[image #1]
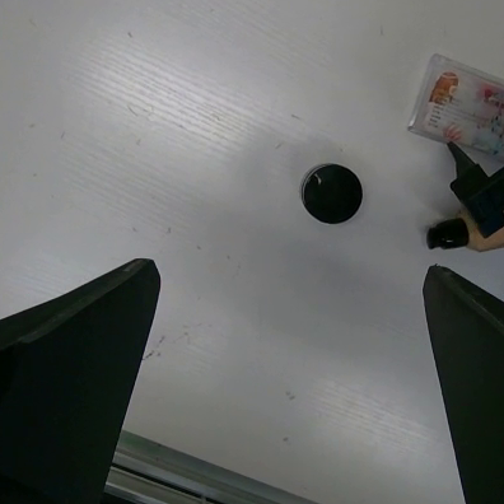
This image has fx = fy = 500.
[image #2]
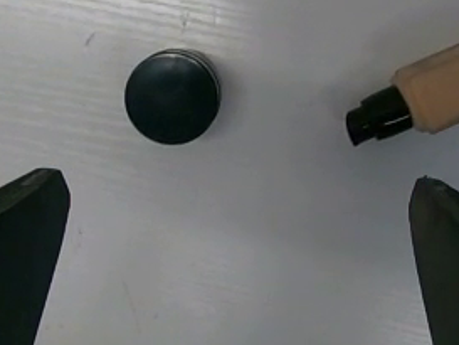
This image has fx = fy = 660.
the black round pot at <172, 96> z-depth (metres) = 0.314
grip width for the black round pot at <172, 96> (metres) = 0.046
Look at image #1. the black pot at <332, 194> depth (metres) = 0.377
